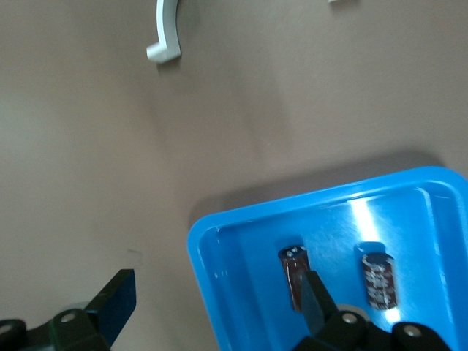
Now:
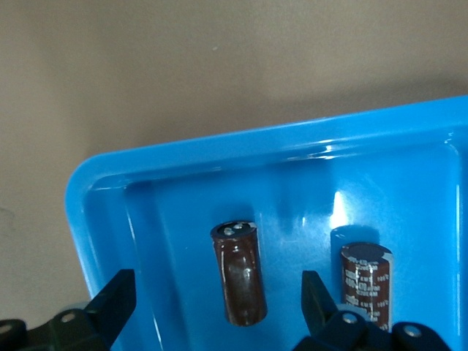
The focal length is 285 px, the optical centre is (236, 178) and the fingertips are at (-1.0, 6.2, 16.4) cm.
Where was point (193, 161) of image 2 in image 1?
[265, 216]
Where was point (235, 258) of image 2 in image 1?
[296, 270]
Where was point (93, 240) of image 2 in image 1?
[205, 266]
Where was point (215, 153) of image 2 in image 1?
[275, 210]
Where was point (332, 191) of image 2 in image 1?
[352, 223]
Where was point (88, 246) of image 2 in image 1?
[202, 270]
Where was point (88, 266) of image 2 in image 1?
[203, 282]
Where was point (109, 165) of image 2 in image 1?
[213, 221]
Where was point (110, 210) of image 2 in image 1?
[211, 247]
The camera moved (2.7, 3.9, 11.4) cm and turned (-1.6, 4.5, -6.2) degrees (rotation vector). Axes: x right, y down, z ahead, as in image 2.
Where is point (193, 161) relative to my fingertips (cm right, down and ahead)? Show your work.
Match in image 1: (265, 216)
Lens distortion: small
Without the rotation = (265, 216) rotated by (1.6, -4.5, 6.2) degrees = (239, 209)
Parallax in y = 209 - 161 = 48 px
Pixels from centre = 209 - 178 = 31 px
Depth = (focal length × move down - pixels from centre × move ahead) / parallax = (285 × 3.9 - 31 × 11.4) / 48 = (1111.5 - 353.4) / 48 = 758.1 / 48 = 15.8 cm
Right of the camera = (x - centre x) × depth / focal length = (193 - 236) × 15.8 / 285 = -2.4 cm
Down from the camera = (y - centre y) × depth / focal length = (161 - 178) × 15.8 / 285 = -0.9 cm
Offset = (right, down, depth) - fingertips = (-2.4, -0.9, 15.8) - (-1.0, 6.2, 16.4) = (-1.4, -7.1, -0.6) cm
Between the fingers? no
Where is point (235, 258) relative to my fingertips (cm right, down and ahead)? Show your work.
Match in image 1: (296, 270)
Lens distortion: small
Without the rotation = (296, 270) rotated by (1.6, -4.5, 6.2) degrees = (263, 265)
Parallax in x = 263 - 235 = 28 px
Pixels from centre = 263 - 236 = 27 px
Depth = (focal length × move right - pixels from centre × move ahead) / parallax = (285 × 2.7 - 27 × 11.4) / 28 = (769.5 - 307.8) / 28 = 461.7 / 28 = 16.5 cm
Right of the camera = (x - centre x) × depth / focal length = (235 - 236) × 16.5 / 285 = -0.1 cm
Down from the camera = (y - centre y) × depth / focal length = (258 - 178) × 16.5 / 285 = 4.6 cm
Offset = (right, down, depth) - fingertips = (-0.1, 4.6, 16.5) - (-1.0, 6.2, 16.4) = (0.9, -1.6, 0.1) cm
Between the fingers? maybe
